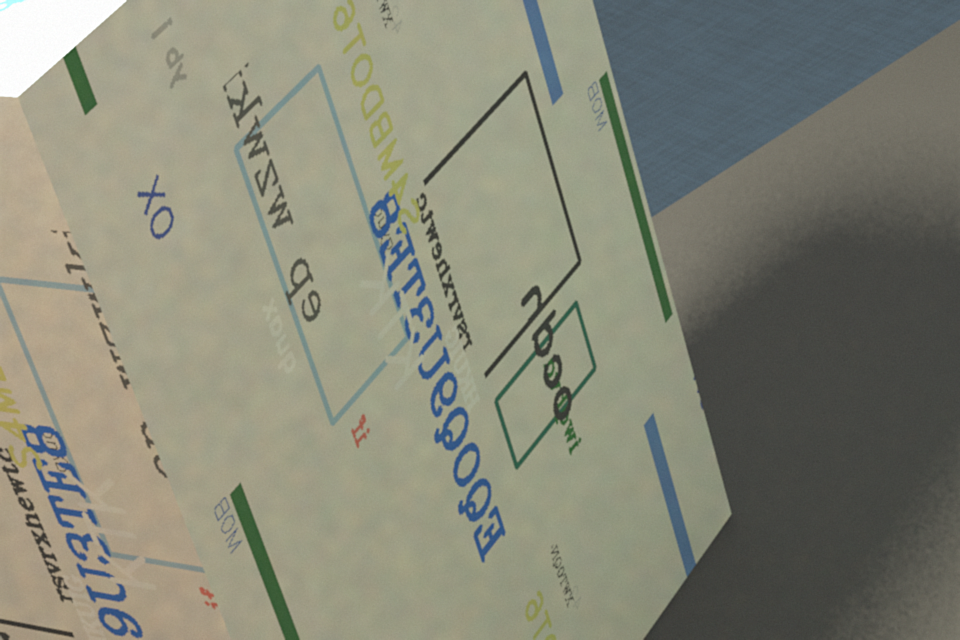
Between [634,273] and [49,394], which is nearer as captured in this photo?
[49,394]

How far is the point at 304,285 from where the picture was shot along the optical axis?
555 millimetres

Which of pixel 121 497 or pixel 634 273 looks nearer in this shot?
pixel 121 497

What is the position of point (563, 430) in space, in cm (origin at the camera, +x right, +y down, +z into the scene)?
(1.8, 2.4, 63.7)

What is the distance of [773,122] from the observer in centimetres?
216.8

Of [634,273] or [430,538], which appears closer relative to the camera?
[430,538]

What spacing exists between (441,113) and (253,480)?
88mm

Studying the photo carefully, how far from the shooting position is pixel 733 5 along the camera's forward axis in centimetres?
233.7

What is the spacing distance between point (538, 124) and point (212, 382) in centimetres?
11.5

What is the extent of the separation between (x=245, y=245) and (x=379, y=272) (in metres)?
0.04

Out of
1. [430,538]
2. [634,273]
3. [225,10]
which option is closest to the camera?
[225,10]

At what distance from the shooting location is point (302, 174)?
55.1cm

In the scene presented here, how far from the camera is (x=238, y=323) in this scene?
539 mm

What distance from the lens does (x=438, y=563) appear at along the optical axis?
0.60 m

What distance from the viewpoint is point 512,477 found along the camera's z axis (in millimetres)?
621

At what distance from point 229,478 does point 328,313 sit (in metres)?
0.04

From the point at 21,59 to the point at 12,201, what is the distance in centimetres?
2.5

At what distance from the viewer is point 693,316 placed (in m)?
0.78

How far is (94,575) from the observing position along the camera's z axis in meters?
0.56

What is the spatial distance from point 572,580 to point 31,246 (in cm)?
18.3

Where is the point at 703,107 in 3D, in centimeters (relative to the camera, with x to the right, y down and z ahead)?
(16.6, -15.8, 221.4)

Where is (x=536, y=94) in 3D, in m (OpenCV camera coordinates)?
(0.012, -0.047, 0.616)

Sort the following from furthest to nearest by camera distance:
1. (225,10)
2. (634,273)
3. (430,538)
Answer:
(634,273) > (430,538) > (225,10)
